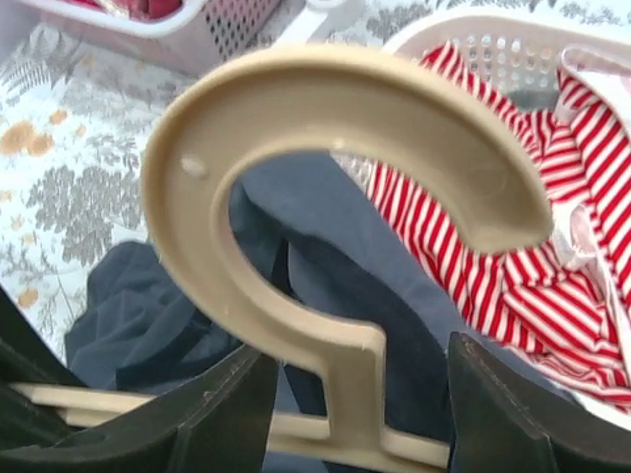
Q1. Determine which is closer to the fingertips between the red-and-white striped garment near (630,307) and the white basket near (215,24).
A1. The red-and-white striped garment

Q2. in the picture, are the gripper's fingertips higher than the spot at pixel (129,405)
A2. Yes

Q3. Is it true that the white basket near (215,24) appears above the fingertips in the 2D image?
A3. Yes

